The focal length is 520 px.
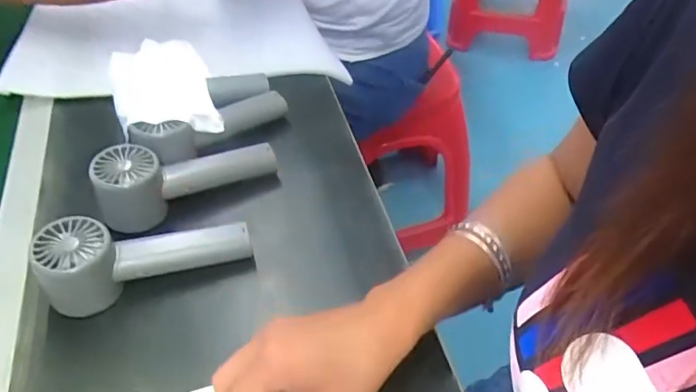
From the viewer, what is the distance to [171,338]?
40.4 cm

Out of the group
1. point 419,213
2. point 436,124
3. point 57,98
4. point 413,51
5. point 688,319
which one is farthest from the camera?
point 419,213

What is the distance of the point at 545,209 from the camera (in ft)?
1.253

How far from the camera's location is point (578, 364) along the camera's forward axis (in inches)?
8.48

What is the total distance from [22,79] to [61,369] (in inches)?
13.78

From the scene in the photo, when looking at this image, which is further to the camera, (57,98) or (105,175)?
(57,98)

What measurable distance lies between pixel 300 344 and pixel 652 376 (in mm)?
181

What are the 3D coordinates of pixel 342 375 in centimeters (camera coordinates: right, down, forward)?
(-0.3, 10.6, 30.6)

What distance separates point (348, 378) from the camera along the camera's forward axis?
307mm

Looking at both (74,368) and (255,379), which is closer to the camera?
(255,379)

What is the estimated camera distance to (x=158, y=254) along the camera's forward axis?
0.410 metres

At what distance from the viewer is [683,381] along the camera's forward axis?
187 millimetres

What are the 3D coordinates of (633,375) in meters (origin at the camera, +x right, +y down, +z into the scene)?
(0.110, 0.069, 0.200)

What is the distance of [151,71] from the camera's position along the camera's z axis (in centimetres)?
62.0

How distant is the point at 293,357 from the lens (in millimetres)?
301

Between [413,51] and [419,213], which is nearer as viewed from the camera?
[413,51]

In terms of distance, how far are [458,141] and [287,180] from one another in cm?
69.3

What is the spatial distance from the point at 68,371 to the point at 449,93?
32.47 inches

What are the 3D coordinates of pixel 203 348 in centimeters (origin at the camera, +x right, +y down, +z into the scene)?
(-11.2, 11.9, 40.3)

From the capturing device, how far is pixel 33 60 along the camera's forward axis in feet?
1.914

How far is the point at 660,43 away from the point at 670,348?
12.8cm

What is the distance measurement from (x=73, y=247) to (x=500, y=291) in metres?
0.313

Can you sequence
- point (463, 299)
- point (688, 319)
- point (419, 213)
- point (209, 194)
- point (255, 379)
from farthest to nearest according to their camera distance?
point (419, 213)
point (209, 194)
point (463, 299)
point (255, 379)
point (688, 319)
